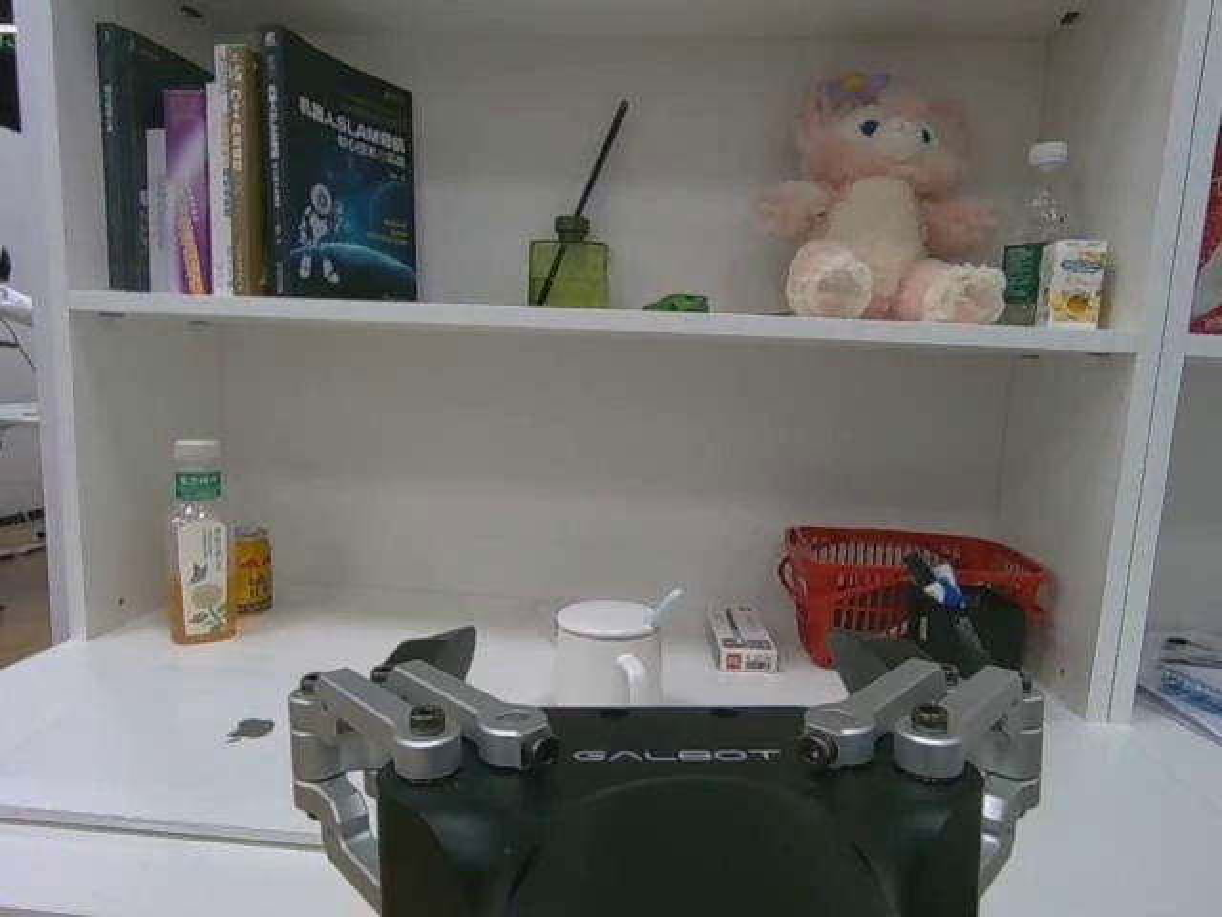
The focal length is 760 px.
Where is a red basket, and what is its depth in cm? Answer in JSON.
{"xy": [860, 575], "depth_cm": 73.7}
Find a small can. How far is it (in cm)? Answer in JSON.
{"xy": [251, 570], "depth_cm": 83.2}
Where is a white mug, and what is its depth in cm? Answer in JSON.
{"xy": [608, 652], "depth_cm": 57.5}
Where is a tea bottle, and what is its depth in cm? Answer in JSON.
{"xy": [197, 545], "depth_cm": 74.4}
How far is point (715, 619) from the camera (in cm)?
83.9
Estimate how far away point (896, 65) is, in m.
0.828
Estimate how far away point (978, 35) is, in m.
0.806
